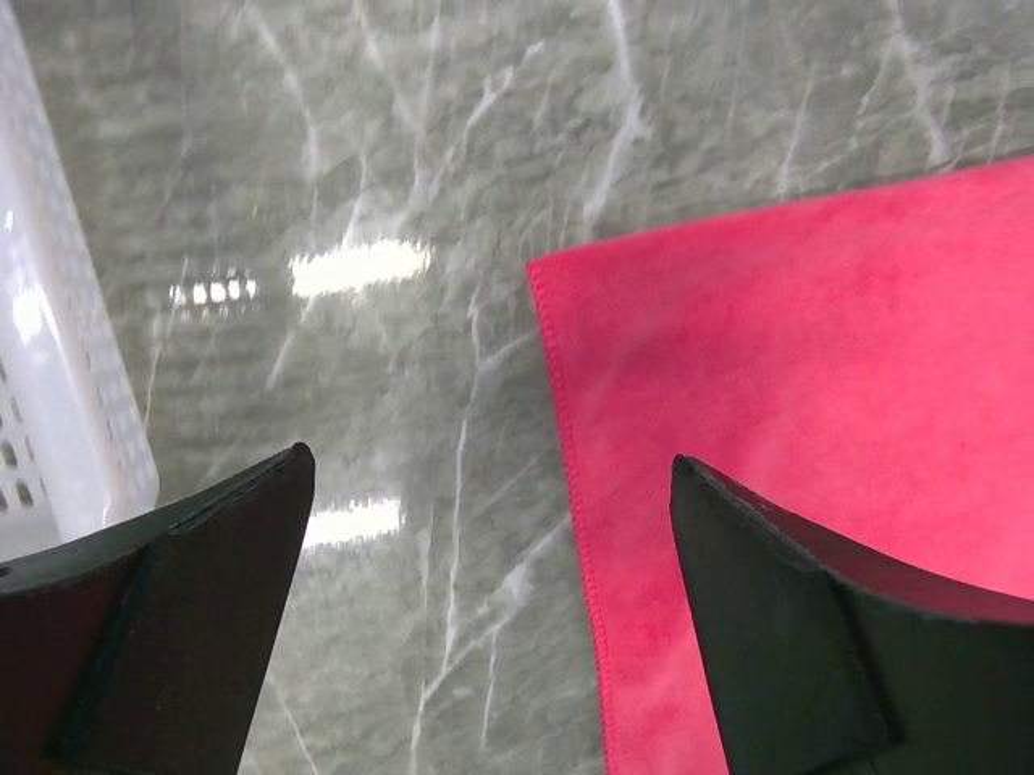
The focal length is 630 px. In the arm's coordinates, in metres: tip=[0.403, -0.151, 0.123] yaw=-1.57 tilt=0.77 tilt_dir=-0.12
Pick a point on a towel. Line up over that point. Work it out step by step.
Towel: pixel (808, 356)
Spot straight below the gripper: (472, 404)
Offset right in the image ≈ 0.140 m
Offset up in the image ≈ 0.020 m
Image right, in the arm's axes = (cos(yaw), sin(yaw)) = (cos(-1.57), sin(-1.57)) = (0.001, -1.000)
Image up, in the arm's axes = (-sin(yaw), cos(yaw)) = (1.000, 0.001)
Move = offset right × image right + offset up × image up = 0.140 × (0.001, -1.000) + 0.020 × (1.000, 0.001) = (0.020, -0.140) m
Target = tip + move = (0.403, -0.151) + (0.020, -0.140) = (0.423, -0.291) m
Distance to move = √(0.020² + (-0.140)²) = 0.141 m
Already lined up (within 0.02 m)? 0.141 ≥ 0.02, so no
